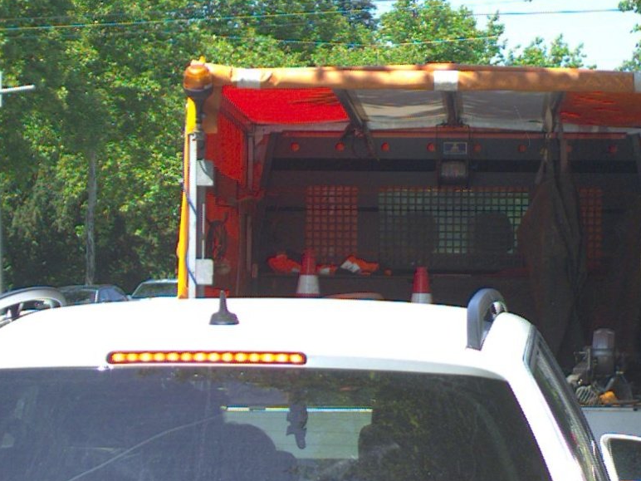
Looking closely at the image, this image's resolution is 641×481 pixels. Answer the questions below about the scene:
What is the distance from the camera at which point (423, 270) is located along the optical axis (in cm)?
1500

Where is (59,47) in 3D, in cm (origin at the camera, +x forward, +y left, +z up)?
(7762, 708, 520)

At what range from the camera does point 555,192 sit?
1498 centimetres

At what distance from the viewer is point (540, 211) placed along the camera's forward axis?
15.0 m

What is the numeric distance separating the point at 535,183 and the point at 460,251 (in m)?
0.53

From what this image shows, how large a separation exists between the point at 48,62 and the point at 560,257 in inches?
2503

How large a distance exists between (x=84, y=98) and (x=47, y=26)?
2.24 m

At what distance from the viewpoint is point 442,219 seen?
15.1 metres

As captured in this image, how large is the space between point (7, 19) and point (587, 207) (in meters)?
63.4

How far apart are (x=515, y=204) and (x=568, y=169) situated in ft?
4.78

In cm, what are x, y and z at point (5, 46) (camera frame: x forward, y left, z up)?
(7608, 838, 513)

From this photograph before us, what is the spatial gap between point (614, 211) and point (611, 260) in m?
0.26

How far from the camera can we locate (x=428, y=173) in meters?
15.1

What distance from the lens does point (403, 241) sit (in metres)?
15.1

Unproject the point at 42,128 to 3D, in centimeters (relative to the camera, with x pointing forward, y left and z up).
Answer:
(7951, 773, 309)

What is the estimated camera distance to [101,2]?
7896 centimetres

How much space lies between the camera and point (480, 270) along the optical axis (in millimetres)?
15015

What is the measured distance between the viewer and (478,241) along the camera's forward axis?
15.1 meters
